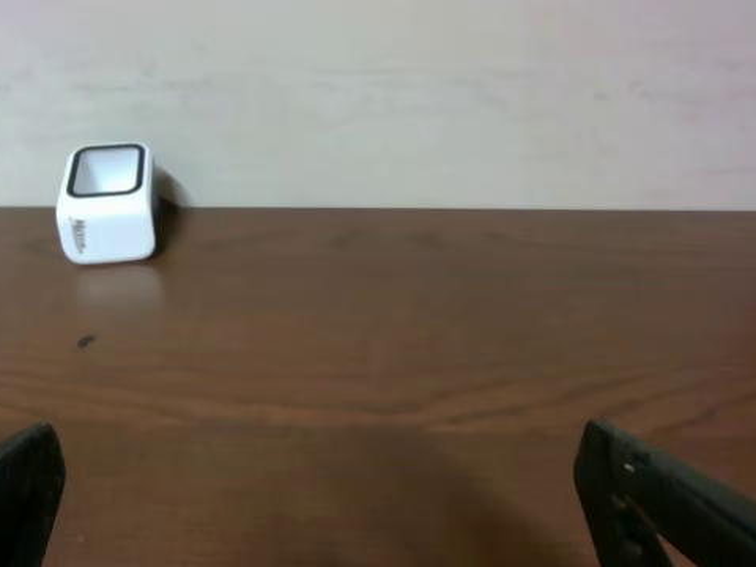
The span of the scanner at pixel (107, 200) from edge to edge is 91 millimeters.
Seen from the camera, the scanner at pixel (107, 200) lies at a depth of 481 millimeters.
